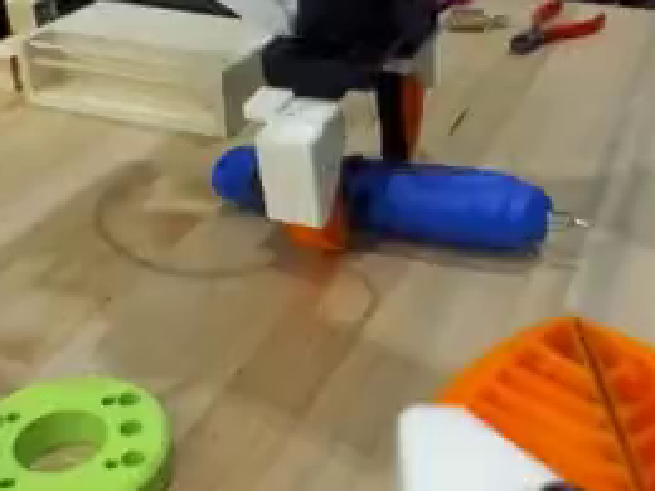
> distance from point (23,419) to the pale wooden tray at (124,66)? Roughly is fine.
379mm
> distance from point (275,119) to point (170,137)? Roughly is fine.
224mm
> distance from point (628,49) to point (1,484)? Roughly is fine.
663mm
